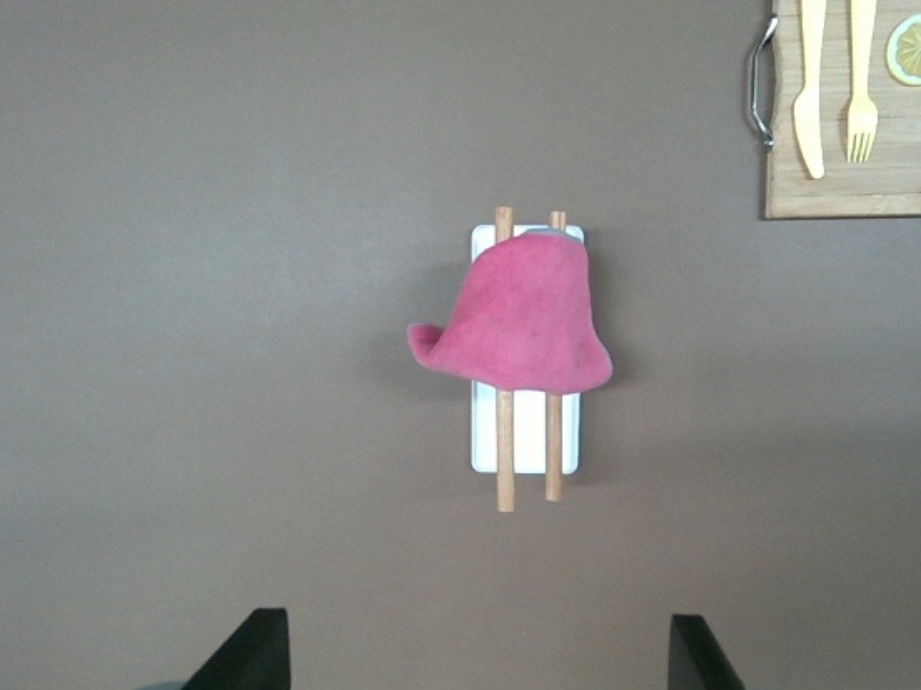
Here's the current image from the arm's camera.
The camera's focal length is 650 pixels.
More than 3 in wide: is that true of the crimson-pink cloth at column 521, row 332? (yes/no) yes
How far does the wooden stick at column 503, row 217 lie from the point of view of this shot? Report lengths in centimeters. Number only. 50.0
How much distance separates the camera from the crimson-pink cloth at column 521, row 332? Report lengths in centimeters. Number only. 50.2
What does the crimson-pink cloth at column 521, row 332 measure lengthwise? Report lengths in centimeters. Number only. 15.5
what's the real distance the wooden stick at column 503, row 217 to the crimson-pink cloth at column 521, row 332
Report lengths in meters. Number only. 0.090
